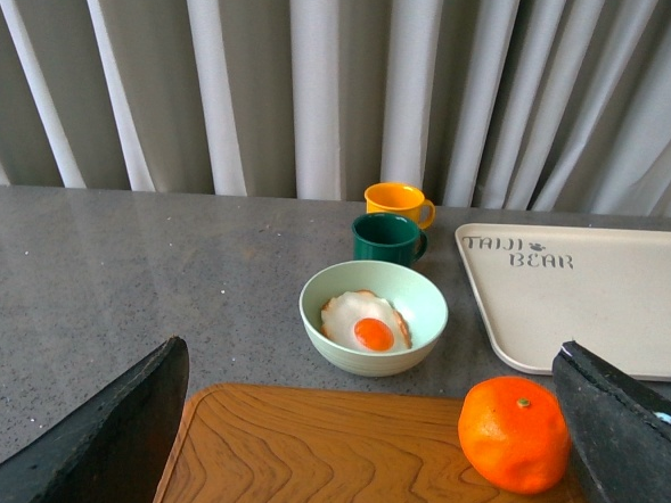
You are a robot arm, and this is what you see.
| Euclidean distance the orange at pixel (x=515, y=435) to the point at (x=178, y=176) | 62.2 cm |
